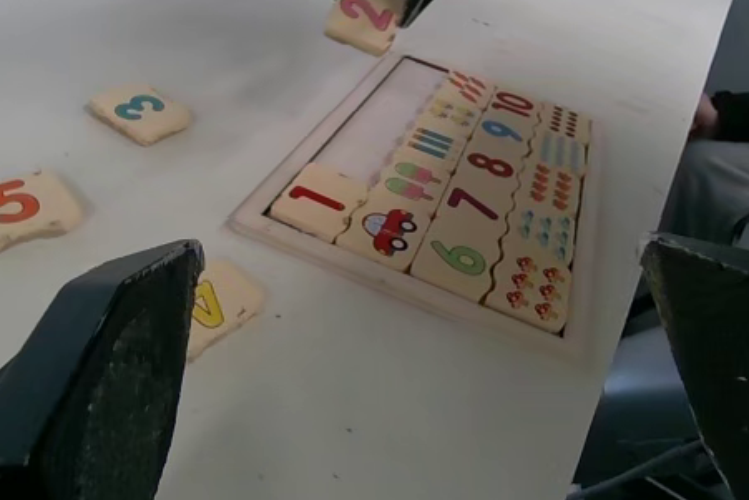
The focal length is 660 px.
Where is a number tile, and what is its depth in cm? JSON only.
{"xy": [138, 112], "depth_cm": 27.6}
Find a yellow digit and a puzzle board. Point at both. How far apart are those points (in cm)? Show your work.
Yellow digit: at (208, 308), depth: about 19.6 cm
Puzzle board: at (445, 190), depth: about 27.7 cm
Gap across the image: about 8.8 cm
Depth gap = 27.7 - 19.6 = 8.1 cm
Total distance = sqrt(gap across the image^2 + depth gap^2) = sqrt(8.8^2 + 8.1^2) = 12.0 cm
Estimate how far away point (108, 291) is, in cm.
7.4
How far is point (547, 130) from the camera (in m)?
0.344
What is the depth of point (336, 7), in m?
0.262
